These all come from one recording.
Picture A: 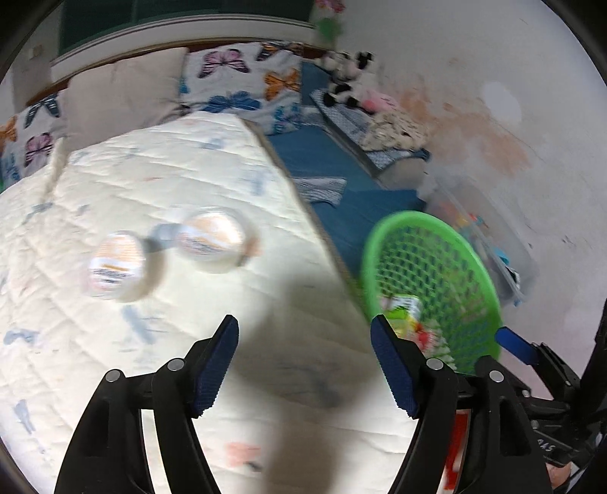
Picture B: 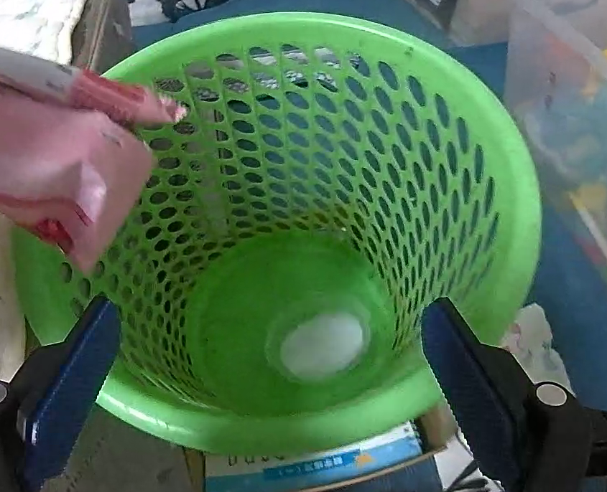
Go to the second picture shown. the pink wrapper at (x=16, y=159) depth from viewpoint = 0.133 metres
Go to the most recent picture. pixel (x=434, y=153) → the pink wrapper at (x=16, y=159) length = 0.243 metres
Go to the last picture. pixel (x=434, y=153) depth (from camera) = 0.281 metres
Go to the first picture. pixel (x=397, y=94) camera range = 0.870 metres
